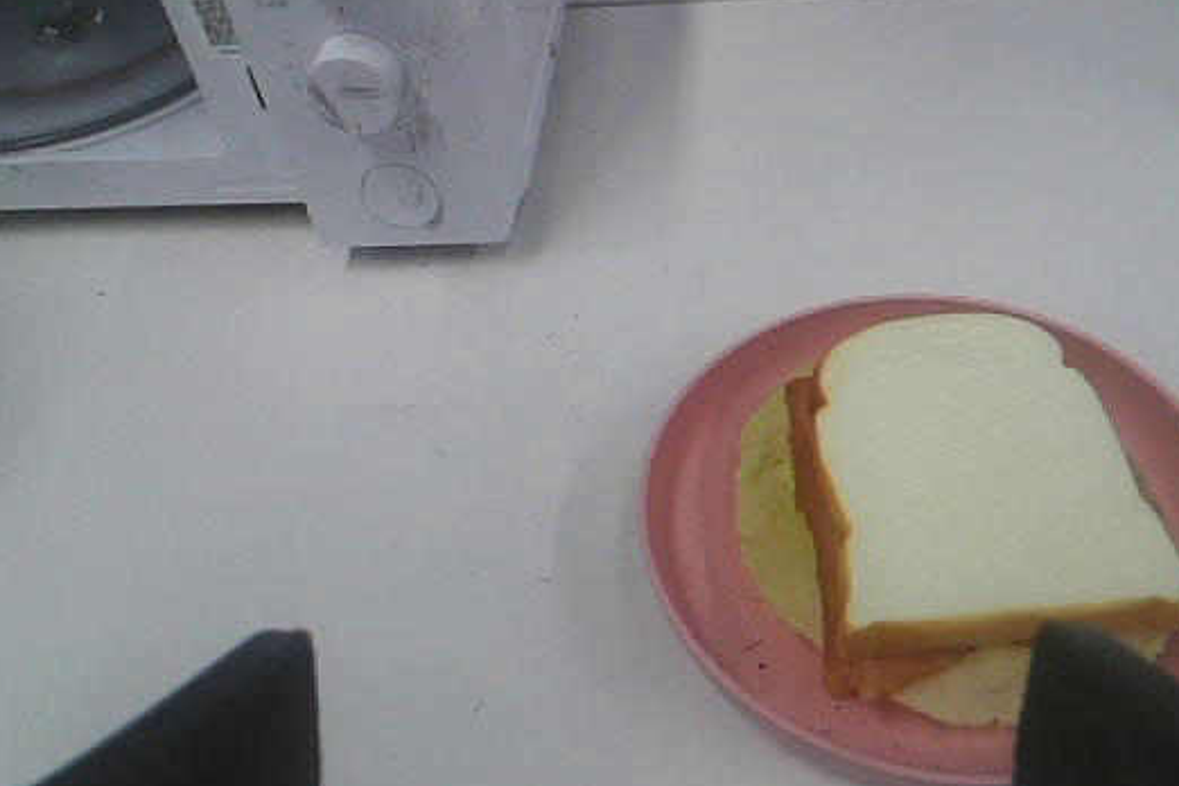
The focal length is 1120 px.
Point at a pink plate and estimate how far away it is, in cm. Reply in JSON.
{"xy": [746, 649], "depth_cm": 39.5}
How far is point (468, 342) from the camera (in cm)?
51.2
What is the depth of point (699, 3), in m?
0.694
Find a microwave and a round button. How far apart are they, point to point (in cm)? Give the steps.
Microwave: at (339, 64), depth ≈ 44.5 cm
Round button: at (400, 197), depth ≈ 51.1 cm
Offset across the image ≈ 4.0 cm
Depth offset = 51.1 − 44.5 = 6.6 cm
Total distance = √(offset across the image² + depth offset²) = √(4.0² + 6.6²) = 7.7 cm
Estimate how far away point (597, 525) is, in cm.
43.9
